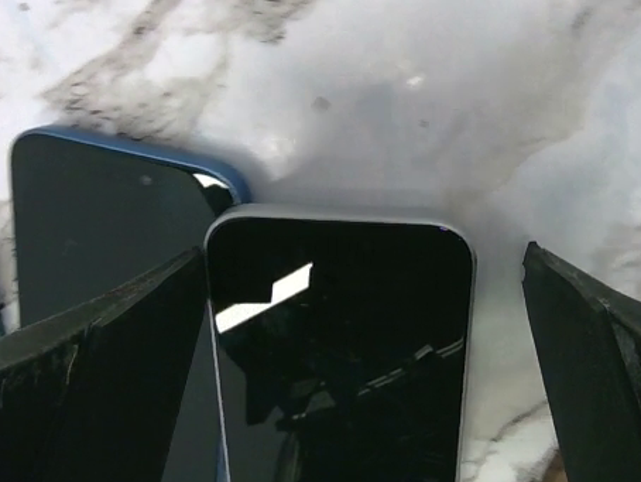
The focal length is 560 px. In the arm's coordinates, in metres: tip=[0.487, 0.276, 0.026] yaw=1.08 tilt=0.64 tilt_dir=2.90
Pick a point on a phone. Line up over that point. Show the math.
Phone: pixel (342, 310)
Going straight down, the gripper lands at: (365, 265)
Gap right in the image ~ -0.006 m
Gap up in the image ~ -0.012 m
Image right, in the arm's axes = (cos(yaw), sin(yaw)) = (cos(1.08), sin(1.08)) = (0.471, 0.882)
Image up, in the arm's axes = (-sin(yaw), cos(yaw)) = (-0.882, 0.471)
Move = gap right * image right + gap up * image up = -0.006 * (0.471, 0.882) + (-0.012) * (-0.882, 0.471) = (0.008, -0.011) m
Target = tip + move = (0.487, 0.276) + (0.008, -0.011) = (0.495, 0.265) m
Distance to move = sqrt(0.008**2 + (-0.011)**2) = 0.014 m
Lined up to begin with (within 0.02 m)? 0.014 < 0.02, so yes
